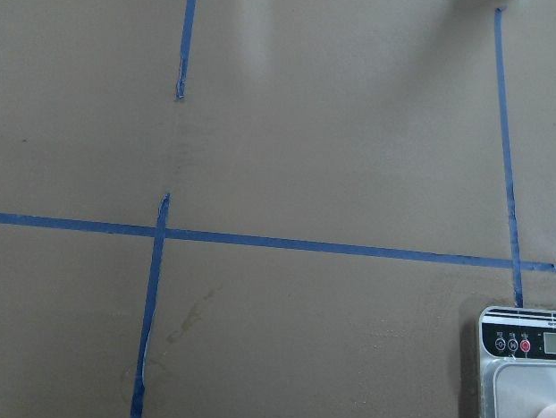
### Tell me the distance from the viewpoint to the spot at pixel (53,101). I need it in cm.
43.4 centimeters

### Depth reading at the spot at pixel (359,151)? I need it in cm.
47.9 centimeters

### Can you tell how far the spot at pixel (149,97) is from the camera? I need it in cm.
45.2 centimeters

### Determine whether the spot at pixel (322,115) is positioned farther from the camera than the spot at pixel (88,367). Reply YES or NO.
YES

